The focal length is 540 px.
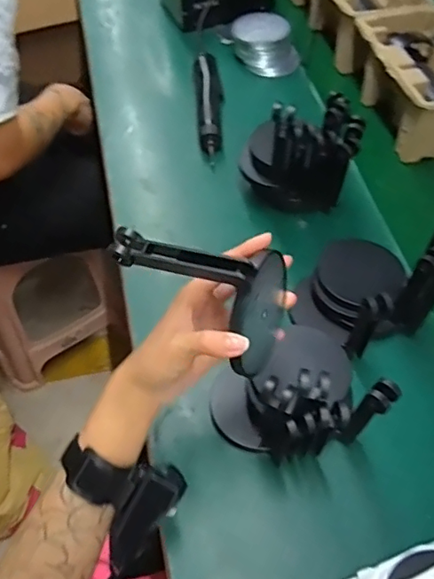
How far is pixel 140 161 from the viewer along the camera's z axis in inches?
30.07

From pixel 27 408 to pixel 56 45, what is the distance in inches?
32.81

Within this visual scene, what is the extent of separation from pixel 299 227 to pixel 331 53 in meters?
0.370

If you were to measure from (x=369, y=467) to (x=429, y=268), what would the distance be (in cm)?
20.2

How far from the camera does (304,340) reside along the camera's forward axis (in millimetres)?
565

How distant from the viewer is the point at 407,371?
22.75 inches

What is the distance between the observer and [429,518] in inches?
18.54

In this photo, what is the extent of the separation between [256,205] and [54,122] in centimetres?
35.5

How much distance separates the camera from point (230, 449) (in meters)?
0.540

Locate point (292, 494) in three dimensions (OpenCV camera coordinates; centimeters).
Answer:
(7.2, 19.5, 50.3)

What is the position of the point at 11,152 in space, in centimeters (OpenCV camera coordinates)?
(-28.6, -18.9, 75.3)

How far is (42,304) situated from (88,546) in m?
1.126

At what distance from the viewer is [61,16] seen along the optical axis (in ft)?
3.725

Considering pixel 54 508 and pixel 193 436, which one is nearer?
pixel 54 508

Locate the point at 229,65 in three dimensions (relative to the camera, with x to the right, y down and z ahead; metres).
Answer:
(0.021, -0.380, 0.925)

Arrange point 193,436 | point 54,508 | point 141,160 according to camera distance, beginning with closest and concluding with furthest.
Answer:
1. point 54,508
2. point 193,436
3. point 141,160

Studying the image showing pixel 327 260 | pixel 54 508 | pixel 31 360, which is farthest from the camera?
pixel 31 360

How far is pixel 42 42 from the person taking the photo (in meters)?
1.155

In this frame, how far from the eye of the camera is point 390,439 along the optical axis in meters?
0.536

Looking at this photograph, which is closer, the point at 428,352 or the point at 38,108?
the point at 428,352

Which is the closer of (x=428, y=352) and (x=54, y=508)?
(x=54, y=508)

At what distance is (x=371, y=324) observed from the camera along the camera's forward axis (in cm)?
53.1

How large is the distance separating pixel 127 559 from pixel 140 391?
38.5cm
